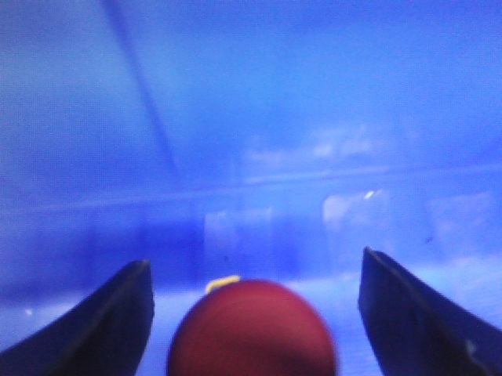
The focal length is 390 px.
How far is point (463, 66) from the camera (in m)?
0.12
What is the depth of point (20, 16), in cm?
8.6
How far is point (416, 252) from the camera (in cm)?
17.9
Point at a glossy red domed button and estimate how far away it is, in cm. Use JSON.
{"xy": [252, 328], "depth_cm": 9.1}
